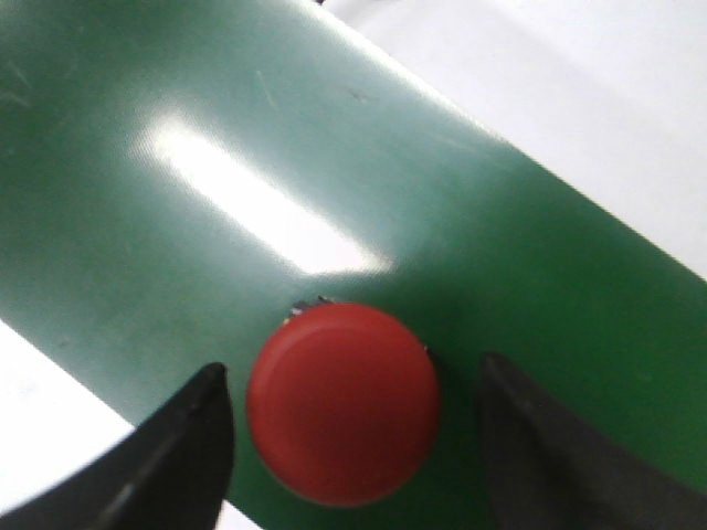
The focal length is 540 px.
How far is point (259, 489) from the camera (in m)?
0.176
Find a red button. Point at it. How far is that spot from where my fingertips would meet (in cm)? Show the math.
Where the fingertips would meet: pixel (364, 401), depth ≈ 11.7 cm
Red button: pixel (343, 405), depth ≈ 11.1 cm
Ahead = object depth - fingertip depth = 11.1 - 11.7 = -0.6 cm
Right of the fingertips ≈ -0.4 cm
Down from the fingertips ≈ -0.1 cm
Straight-line distance = √(ahead² + right² + down²) = √((-0.6)² + (-0.4)² + (-0.1)²) = 0.7 cm
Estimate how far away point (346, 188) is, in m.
0.182
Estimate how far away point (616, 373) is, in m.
0.174
